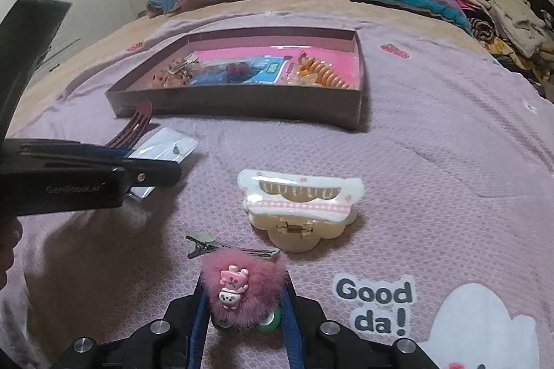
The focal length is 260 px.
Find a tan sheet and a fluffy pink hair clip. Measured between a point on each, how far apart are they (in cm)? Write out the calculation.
Tan sheet: pixel (135, 31), depth ~ 91.9 cm
Fluffy pink hair clip: pixel (242, 284), depth ~ 9.8 cm
Gap across the image ~ 103.0 cm
Depth gap = 91.9 - 9.8 = 82.1 cm
Straight-line distance = sqrt(gap across the image**2 + depth gap**2) = sqrt(103.0**2 + 82.1**2) = 131.7 cm
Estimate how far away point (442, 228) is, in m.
0.131
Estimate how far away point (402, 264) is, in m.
0.127
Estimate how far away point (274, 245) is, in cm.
15.4
